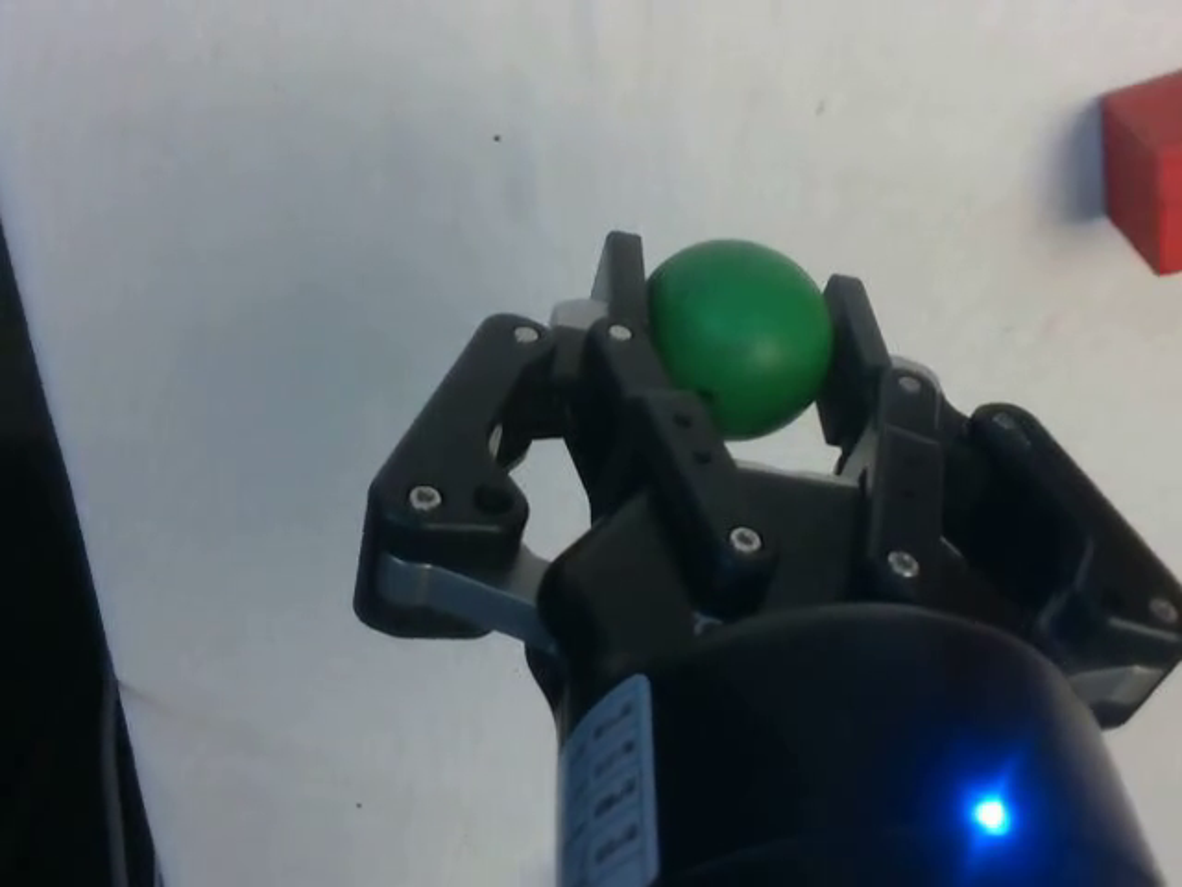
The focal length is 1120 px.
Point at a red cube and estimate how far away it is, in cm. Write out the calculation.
Pixel: (1142, 115)
Opposite edges: (1141, 84), (1141, 254)
Size in the image = 254 - 84 = 170 px
True size ≈ 5.7 cm
Distance from the camera = focal length × true size / size in the image = 1120 × 5.7 / 170 = 37.6 cm
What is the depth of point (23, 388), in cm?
46.3
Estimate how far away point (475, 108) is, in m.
0.39
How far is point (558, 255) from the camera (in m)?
0.43
